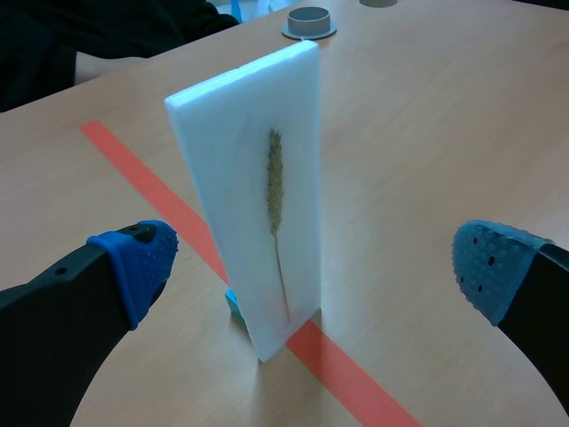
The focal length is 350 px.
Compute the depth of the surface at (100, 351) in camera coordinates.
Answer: It's roughly 3.2 in from the lens.
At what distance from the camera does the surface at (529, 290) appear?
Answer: Estimated at 3.2 in.
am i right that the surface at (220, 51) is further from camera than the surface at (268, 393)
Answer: yes
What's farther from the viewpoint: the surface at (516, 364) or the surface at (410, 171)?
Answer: The surface at (410, 171) is deeper.
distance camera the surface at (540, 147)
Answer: Close to 11.0 in.
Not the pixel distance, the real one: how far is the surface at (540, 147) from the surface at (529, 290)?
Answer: My estimate is 10.2 in.
